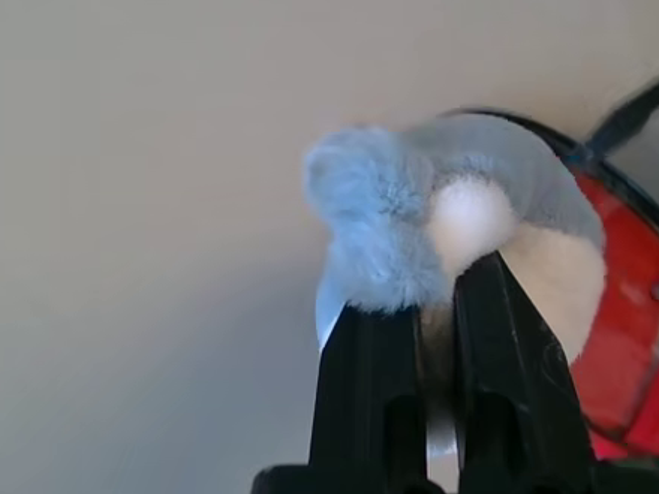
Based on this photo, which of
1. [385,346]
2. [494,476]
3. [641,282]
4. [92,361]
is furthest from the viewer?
[641,282]

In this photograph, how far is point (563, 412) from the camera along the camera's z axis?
75 mm

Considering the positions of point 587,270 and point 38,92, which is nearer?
point 587,270

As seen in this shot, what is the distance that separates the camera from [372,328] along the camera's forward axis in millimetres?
93

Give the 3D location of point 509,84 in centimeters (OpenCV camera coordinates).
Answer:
(11.5, -10.4, 36.5)

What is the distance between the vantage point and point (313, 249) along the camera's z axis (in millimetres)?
258

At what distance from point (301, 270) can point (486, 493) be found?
19.2 centimetres

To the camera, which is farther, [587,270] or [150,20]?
[150,20]

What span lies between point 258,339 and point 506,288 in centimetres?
14.5

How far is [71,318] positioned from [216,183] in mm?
81

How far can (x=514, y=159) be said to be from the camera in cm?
11.3

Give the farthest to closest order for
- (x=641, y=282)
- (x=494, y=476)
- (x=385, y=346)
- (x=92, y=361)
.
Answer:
(x=641, y=282)
(x=92, y=361)
(x=385, y=346)
(x=494, y=476)

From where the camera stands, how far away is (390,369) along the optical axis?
8.5cm

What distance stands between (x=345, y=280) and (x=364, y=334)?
1.1 cm

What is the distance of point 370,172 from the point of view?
0.322 ft

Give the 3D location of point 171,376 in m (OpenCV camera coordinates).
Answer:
(-0.054, 0.045, 0.213)

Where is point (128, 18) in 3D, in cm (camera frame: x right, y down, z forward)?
(-9.9, -11.3, 29.9)

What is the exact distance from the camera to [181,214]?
0.248m

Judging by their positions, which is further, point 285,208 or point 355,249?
point 285,208

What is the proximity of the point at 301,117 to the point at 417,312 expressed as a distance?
8.55 inches

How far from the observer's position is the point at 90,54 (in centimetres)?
28.0

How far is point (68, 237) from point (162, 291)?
40 millimetres

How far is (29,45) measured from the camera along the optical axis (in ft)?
0.894
